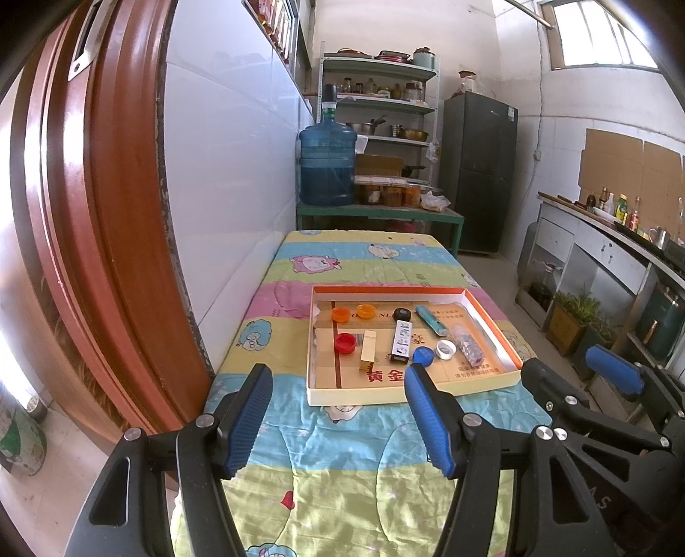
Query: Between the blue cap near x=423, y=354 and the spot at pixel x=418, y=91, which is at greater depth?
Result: It would be the spot at pixel x=418, y=91.
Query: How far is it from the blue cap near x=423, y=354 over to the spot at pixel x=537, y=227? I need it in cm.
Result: approx 150 cm
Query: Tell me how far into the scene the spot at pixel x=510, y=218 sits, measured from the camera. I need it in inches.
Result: I'd estimate 80 in.
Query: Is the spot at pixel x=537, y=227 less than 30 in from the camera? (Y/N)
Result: N
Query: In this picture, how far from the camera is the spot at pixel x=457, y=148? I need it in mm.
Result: It's roughly 1732 mm from the lens.
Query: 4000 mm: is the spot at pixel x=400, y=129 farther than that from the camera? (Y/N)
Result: N
